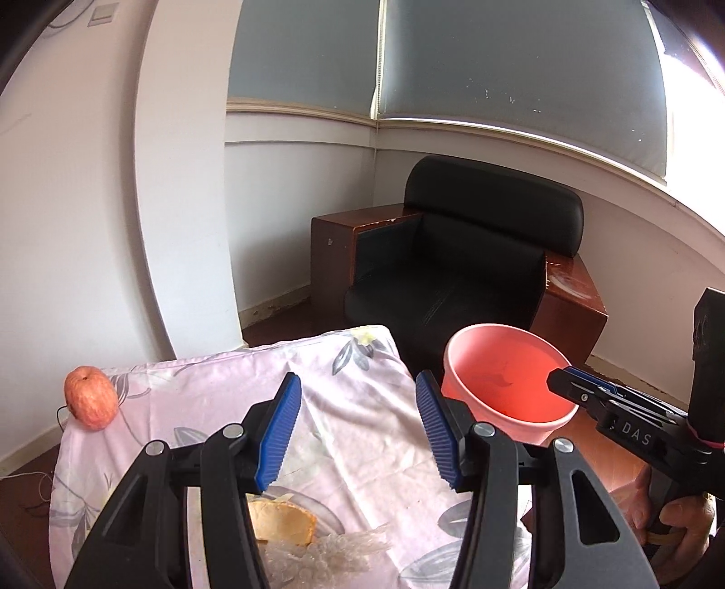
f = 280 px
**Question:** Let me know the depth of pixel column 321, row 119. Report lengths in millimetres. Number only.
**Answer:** 1060

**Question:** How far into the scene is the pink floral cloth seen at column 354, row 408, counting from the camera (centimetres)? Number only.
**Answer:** 32.1

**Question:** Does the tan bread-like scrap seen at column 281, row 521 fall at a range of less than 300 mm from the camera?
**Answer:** yep

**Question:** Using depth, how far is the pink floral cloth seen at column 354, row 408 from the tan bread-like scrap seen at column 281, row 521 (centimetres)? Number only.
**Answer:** 16.3

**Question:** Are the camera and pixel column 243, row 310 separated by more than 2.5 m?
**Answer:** nope

